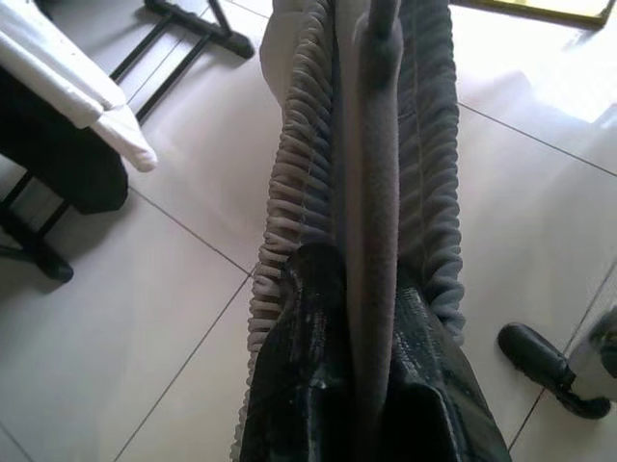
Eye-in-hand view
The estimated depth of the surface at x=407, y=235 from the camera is 0.10 m.
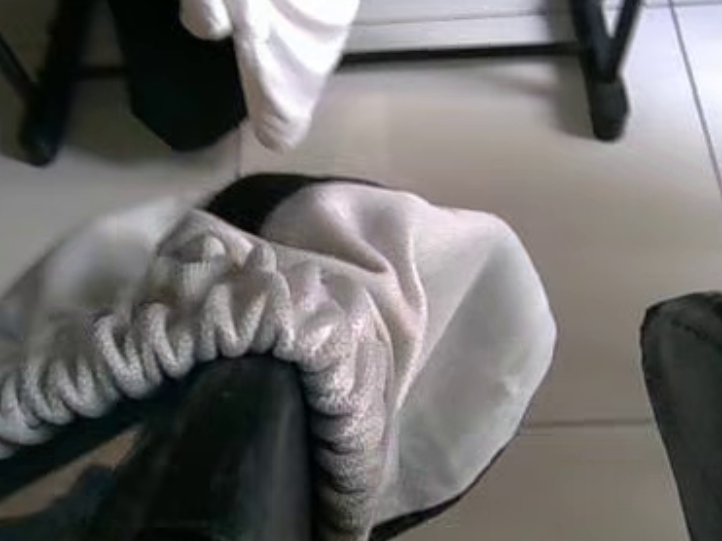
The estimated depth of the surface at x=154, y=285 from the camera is 0.10 m.
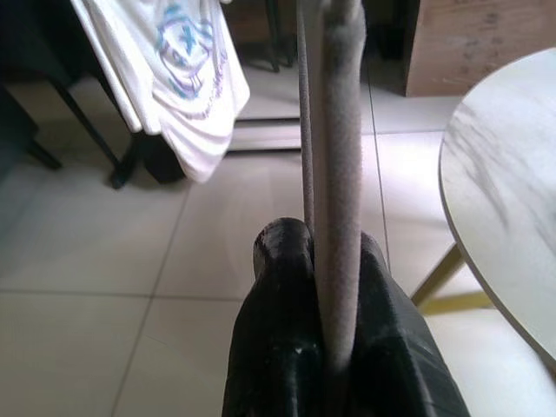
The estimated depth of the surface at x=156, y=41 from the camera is 0.65 m.
